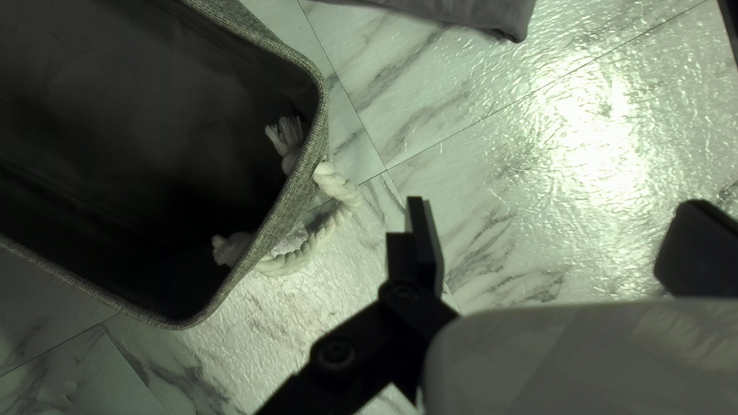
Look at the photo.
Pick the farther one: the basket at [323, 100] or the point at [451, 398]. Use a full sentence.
Given the basket at [323, 100] and the point at [451, 398], the farther one from the lens is the basket at [323, 100].
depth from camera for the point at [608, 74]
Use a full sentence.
As far as I can tell, the point at [608, 74] is 361 mm from the camera.
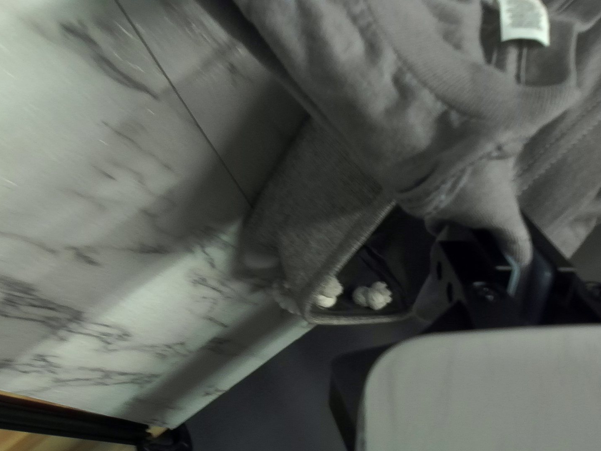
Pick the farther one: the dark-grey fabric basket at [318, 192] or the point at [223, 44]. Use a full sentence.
Given the dark-grey fabric basket at [318, 192] and the point at [223, 44], the farther one from the lens is the dark-grey fabric basket at [318, 192].
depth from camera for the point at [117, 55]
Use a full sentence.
As far as I can tell, the point at [117, 55] is 259 mm from the camera.
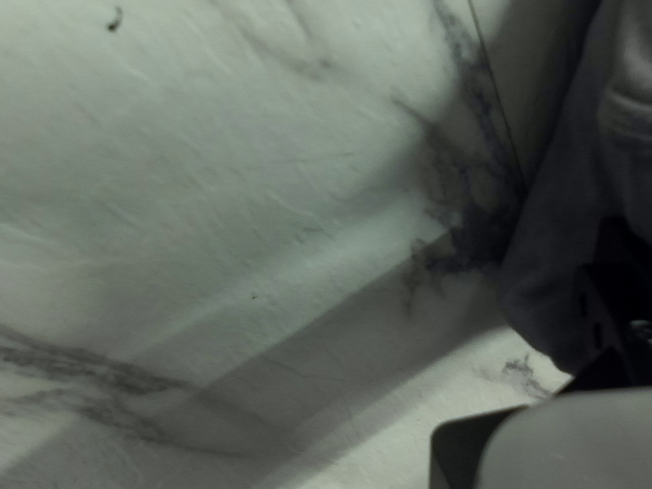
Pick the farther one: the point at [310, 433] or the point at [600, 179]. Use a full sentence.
Given the point at [310, 433] and the point at [600, 179], the farther one from the lens is the point at [310, 433].
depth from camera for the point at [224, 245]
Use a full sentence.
As far as I can tell, the point at [224, 245] is 161 mm from the camera.
